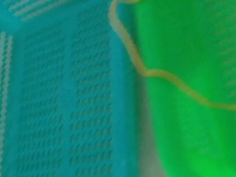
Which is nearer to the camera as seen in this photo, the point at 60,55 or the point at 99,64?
the point at 99,64

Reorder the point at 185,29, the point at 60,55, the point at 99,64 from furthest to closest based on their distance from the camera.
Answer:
the point at 60,55 → the point at 99,64 → the point at 185,29

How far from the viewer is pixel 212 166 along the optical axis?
30.3cm

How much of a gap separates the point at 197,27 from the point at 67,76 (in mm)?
174

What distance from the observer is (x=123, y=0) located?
1.112 ft

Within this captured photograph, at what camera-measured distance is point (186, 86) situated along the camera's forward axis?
0.327 meters

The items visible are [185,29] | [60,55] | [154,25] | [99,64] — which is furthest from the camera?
[60,55]

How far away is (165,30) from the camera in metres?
0.344

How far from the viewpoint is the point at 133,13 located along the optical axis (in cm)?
34.4

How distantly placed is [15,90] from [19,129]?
64mm

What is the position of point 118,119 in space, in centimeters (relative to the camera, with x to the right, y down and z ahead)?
(0.0, 2.6, 29.4)

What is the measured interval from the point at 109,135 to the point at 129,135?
124 millimetres

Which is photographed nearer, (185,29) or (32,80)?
(185,29)

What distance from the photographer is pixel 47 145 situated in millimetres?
448

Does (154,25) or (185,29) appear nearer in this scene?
(154,25)

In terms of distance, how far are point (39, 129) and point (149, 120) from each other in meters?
0.158

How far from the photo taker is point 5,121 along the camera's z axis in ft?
1.589

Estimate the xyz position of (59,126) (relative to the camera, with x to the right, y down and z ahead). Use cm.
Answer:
(-7.6, 4.9, 45.1)

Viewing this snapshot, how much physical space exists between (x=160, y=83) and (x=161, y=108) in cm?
2.3

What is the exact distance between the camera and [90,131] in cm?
42.6

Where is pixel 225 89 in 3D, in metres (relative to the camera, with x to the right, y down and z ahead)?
(0.104, 0.003, 0.373)

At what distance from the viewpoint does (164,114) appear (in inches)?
11.32

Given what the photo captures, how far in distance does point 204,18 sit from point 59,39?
202 millimetres
